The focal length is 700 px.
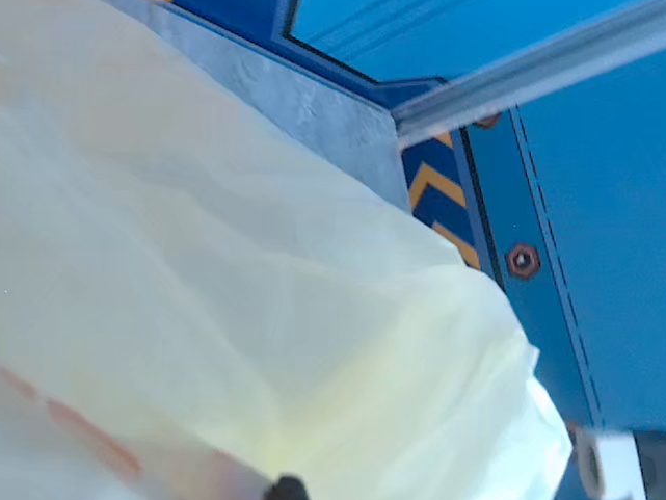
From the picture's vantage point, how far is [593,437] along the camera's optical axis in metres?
0.403

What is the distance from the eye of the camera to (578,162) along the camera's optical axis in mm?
897

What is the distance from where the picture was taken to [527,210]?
0.929 meters

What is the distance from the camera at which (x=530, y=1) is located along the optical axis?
0.787 m

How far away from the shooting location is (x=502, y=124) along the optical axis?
956mm

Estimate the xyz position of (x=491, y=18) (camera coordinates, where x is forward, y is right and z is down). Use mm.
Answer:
(806, 183, -257)

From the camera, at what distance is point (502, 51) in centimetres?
89.4

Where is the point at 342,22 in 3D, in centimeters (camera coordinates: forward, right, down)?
(75.8, 0.8, -24.1)

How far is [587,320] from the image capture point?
0.883 meters

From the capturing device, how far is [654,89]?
851 millimetres

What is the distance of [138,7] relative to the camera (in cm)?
59.4
